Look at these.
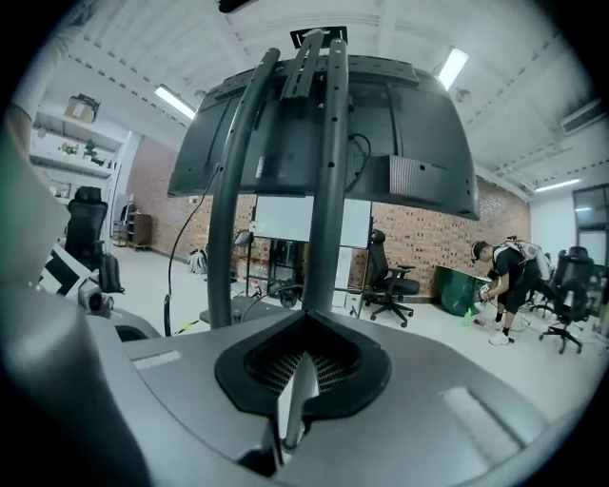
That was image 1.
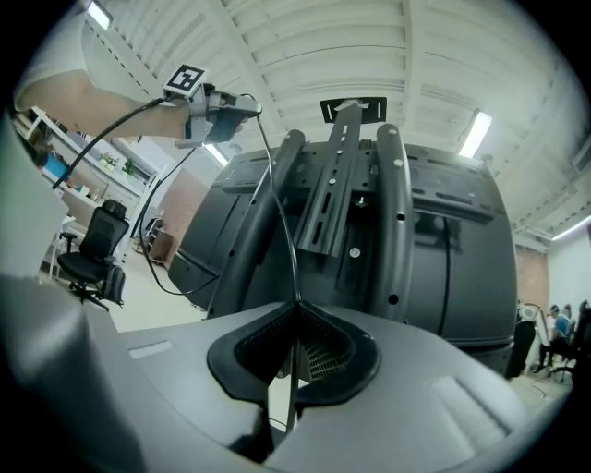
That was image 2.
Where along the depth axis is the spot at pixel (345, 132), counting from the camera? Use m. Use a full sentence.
The depth of the spot at pixel (345, 132) is 0.298 m.
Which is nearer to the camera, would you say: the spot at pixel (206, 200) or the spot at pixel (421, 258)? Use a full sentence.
In the comparison between the spot at pixel (206, 200) and the spot at pixel (421, 258), the closer to the camera is the spot at pixel (421, 258).
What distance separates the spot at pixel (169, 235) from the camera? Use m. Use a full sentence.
From the viewpoint of this photo, the spot at pixel (169, 235) is 3.343 m away.
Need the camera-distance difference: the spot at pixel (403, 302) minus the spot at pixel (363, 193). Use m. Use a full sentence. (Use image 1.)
The extra depth of the spot at pixel (403, 302) over the spot at pixel (363, 193) is 1.550 m.
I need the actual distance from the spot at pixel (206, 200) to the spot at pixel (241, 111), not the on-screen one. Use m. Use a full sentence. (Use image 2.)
The distance of the spot at pixel (206, 200) from the spot at pixel (241, 111) is about 0.455 m.
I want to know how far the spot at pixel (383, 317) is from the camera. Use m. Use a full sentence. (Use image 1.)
The spot at pixel (383, 317) sits 1.474 m from the camera.
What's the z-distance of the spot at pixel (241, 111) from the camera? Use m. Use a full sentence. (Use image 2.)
The distance from the camera to the spot at pixel (241, 111) comes out to 0.208 m.
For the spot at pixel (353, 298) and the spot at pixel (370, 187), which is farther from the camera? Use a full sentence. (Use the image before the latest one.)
When the spot at pixel (353, 298) and the spot at pixel (370, 187) are compared by camera distance, the farther is the spot at pixel (353, 298).
